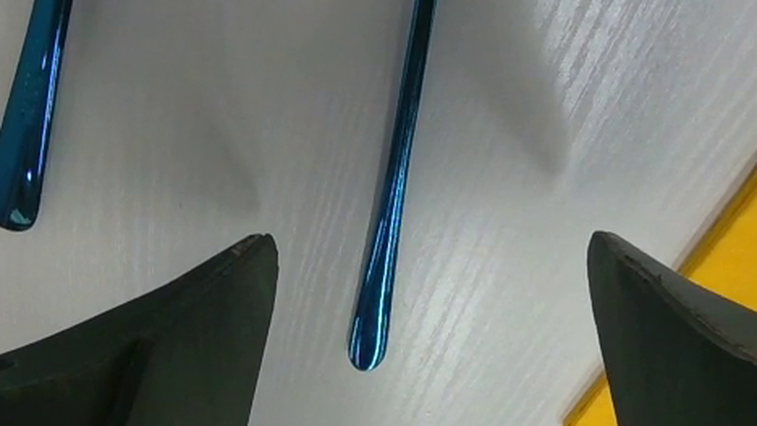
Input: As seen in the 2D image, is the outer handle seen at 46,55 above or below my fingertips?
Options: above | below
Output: above
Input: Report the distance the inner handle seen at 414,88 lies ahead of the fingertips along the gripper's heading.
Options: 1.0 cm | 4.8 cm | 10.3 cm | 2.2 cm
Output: 2.2 cm
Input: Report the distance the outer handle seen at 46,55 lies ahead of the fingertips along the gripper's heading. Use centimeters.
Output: 1.8 cm
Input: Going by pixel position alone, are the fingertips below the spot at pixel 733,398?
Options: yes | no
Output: no
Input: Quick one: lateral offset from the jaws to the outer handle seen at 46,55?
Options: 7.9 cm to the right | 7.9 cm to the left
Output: 7.9 cm to the left
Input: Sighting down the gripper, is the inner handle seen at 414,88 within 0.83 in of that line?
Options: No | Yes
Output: No
